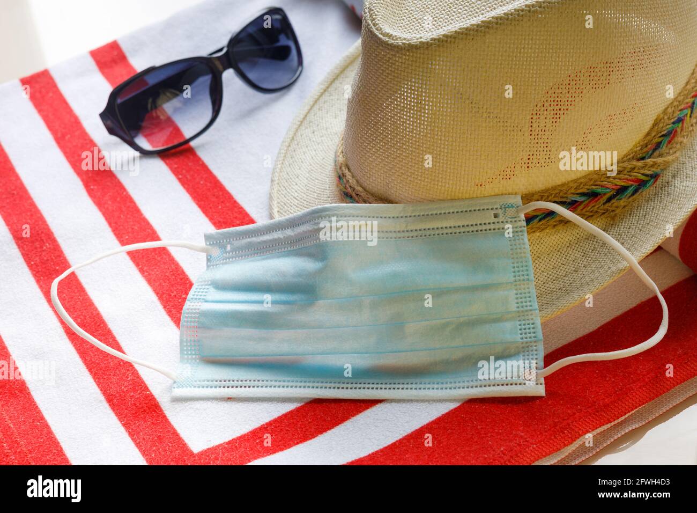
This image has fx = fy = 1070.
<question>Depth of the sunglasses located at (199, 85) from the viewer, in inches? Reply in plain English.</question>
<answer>From where the picture was taken, the sunglasses located at (199, 85) is about 26.7 inches away.</answer>
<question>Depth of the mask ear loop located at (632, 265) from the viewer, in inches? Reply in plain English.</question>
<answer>From where the picture was taken, the mask ear loop located at (632, 265) is about 20.6 inches away.</answer>
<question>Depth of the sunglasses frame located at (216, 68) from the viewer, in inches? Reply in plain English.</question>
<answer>From where the picture was taken, the sunglasses frame located at (216, 68) is about 26.7 inches away.</answer>
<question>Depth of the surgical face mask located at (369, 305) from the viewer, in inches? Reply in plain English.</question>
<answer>From where the picture was taken, the surgical face mask located at (369, 305) is about 21.2 inches away.</answer>
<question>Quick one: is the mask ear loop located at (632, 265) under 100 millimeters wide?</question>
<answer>Yep</answer>
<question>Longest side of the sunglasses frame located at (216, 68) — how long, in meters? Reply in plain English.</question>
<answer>Lengthwise, the sunglasses frame located at (216, 68) comes in at around 0.133 meters.</answer>
